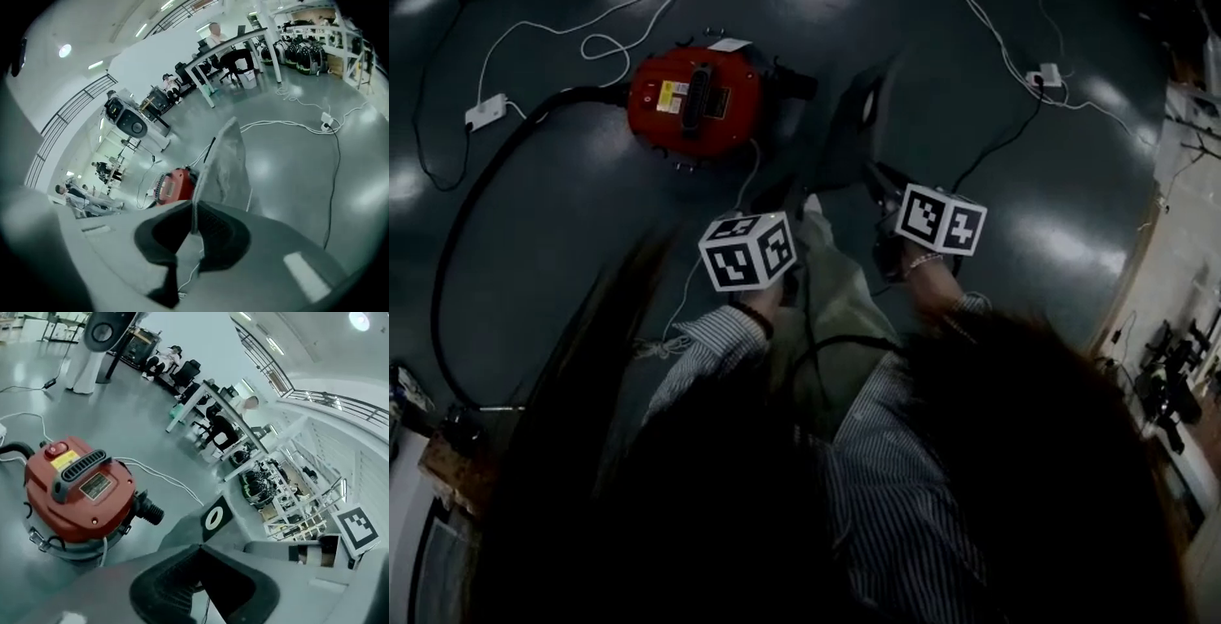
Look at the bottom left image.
camera distance: the spot at column 141, row 481 less than the spot at column 301, row 413? Answer in JSON.
=> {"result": true}
Tell me the distance between the spot at column 210, row 377 and the spot at column 262, row 464. (Unit: m) Answer in JSON.
=> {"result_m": 2.87}
The spot at column 301, row 413 from the spot at column 124, row 416, distance (m)? Answer in JSON.
=> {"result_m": 4.53}
I want to know how far the spot at column 262, row 464 is from the camera. (Unit: m) Answer in JSON.
=> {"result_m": 2.99}
Check if the spot at column 253, row 523 is closer to camera than the spot at column 124, row 416. Answer in JSON.
=> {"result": false}
How much distance separates the camera from the spot at column 243, row 459 (m)? Answer in JSON.
=> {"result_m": 2.65}
